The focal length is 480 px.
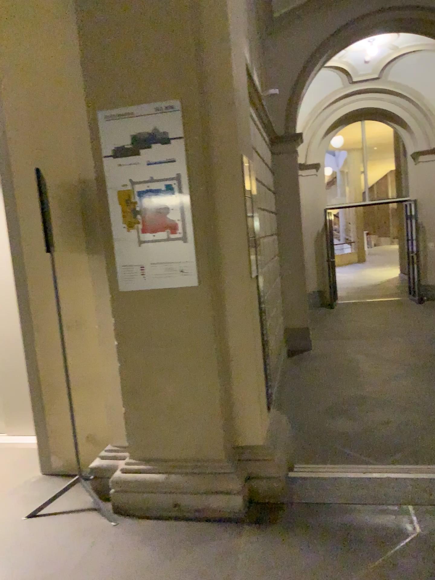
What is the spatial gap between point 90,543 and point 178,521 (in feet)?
1.43

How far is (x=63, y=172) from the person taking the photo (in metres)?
2.74

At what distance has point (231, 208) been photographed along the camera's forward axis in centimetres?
251

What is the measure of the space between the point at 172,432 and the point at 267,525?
653 mm

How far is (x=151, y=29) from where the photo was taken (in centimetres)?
233

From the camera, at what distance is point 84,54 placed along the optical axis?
243 cm

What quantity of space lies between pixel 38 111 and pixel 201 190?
1175 mm

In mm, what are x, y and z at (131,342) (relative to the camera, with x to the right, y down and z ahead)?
(-452, 310, 2553)

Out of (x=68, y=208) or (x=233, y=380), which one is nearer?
(x=233, y=380)

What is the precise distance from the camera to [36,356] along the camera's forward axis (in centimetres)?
299

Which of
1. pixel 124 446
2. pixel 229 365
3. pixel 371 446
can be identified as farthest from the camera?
pixel 371 446

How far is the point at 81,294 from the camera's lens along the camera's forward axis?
9.50 ft

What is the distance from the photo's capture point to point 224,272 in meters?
2.52

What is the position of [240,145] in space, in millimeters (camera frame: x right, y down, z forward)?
(124, -729, 2529)

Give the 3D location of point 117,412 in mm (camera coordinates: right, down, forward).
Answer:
(-574, 748, 2797)

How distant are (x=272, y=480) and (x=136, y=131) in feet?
6.41

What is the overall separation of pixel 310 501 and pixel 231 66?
2.29 metres

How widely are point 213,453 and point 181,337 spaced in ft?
2.07

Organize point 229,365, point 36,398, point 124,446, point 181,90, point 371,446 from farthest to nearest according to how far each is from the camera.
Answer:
point 371,446
point 36,398
point 124,446
point 229,365
point 181,90

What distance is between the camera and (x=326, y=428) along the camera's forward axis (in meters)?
4.32

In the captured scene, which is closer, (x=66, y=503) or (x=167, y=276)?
(x=167, y=276)

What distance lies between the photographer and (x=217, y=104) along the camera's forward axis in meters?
2.44

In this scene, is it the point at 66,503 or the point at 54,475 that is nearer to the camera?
the point at 66,503
